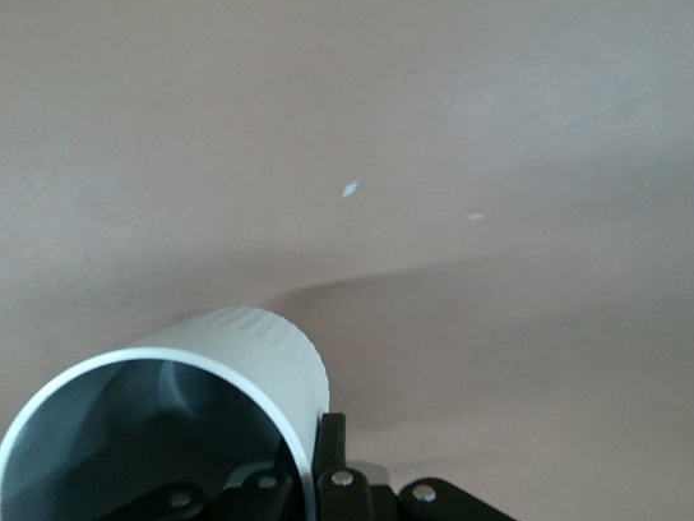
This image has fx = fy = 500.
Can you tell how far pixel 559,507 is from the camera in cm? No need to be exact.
about 27 cm
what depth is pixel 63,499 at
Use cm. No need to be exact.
about 15 cm
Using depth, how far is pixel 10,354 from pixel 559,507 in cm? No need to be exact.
about 32 cm
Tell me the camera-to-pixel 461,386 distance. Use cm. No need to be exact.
about 27 cm
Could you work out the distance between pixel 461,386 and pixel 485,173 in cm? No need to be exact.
about 11 cm
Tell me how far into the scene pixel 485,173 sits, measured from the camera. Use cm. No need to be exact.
about 25 cm
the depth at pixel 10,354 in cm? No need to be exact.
about 27 cm
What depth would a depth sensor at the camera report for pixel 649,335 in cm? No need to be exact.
about 26 cm
